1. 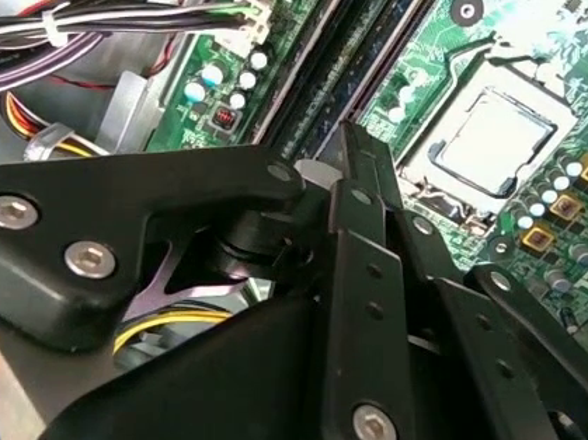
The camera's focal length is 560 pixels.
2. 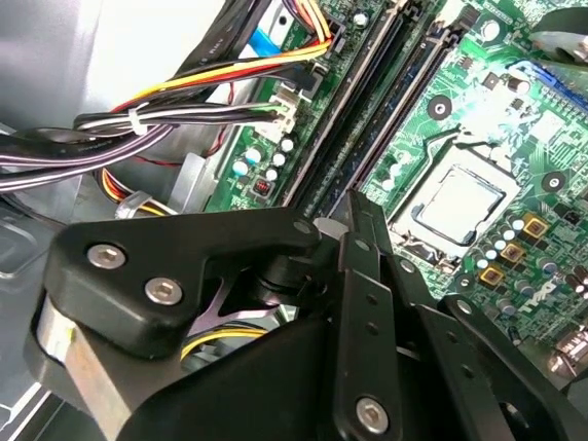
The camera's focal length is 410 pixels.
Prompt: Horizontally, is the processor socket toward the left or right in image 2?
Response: right

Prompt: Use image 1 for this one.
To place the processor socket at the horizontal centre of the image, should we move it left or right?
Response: left

